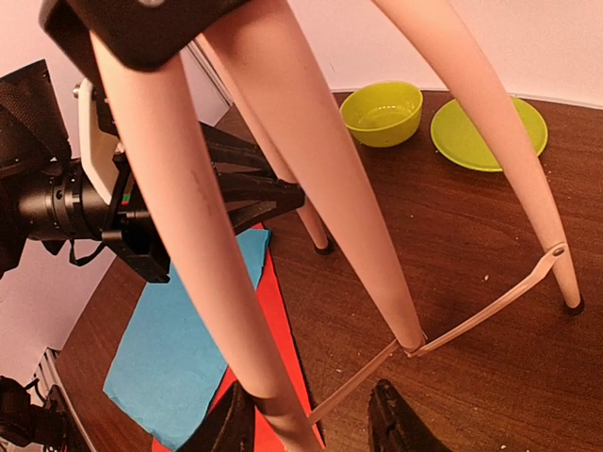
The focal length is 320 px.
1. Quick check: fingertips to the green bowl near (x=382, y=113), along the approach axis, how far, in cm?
Around 39.8 centimeters to go.
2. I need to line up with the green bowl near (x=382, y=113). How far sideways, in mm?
My estimate is 106 millimeters to the right.
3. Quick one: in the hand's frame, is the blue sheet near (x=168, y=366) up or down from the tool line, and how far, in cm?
In the gripper's frame, the vertical correction needed to align with the blue sheet near (x=168, y=366) is 21.0 centimeters down.
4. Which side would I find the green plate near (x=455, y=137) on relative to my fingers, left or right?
That's right.
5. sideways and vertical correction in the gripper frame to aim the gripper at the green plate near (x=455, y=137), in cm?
Go 18.5 centimeters to the right and 4.2 centimeters up.
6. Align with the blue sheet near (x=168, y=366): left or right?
I'm going with left.
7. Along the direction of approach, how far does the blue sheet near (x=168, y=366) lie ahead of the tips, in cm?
17.9 centimeters ahead.
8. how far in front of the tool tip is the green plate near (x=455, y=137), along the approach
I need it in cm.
31.5 centimeters from the fingertips.
